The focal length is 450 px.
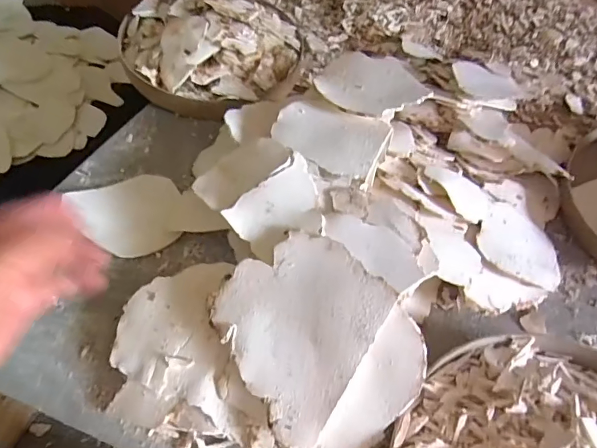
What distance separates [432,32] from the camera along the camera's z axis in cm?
87.0

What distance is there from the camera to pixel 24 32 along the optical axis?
1128 millimetres

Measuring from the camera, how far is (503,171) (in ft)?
2.034

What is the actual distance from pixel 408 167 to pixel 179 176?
0.304 metres

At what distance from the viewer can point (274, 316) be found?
42.1cm

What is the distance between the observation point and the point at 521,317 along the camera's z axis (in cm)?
50.7

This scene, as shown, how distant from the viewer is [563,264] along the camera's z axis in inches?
21.81

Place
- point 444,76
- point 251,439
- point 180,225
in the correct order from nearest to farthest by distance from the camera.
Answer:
point 251,439 < point 180,225 < point 444,76

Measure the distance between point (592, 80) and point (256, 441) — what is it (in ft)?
2.588

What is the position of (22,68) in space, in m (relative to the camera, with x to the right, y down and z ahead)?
(-0.613, -0.345, 1.007)

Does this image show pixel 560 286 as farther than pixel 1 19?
No

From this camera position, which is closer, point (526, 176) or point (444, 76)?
point (526, 176)

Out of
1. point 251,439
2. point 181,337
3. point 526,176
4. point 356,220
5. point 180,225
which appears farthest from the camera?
point 526,176

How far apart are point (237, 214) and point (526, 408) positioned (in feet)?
1.075

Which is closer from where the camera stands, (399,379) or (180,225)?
(399,379)

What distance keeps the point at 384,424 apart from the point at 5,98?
1.012m

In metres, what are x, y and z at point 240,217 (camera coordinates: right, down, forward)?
(-0.062, -0.007, 0.482)

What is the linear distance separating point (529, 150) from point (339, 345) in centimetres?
41.0

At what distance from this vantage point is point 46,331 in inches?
18.13

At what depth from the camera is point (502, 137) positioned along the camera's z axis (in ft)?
2.115

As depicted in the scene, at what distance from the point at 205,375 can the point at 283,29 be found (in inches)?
22.76

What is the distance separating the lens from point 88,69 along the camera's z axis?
1.113 metres

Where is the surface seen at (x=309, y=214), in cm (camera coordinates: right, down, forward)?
(1.2, -1.1, 48.8)
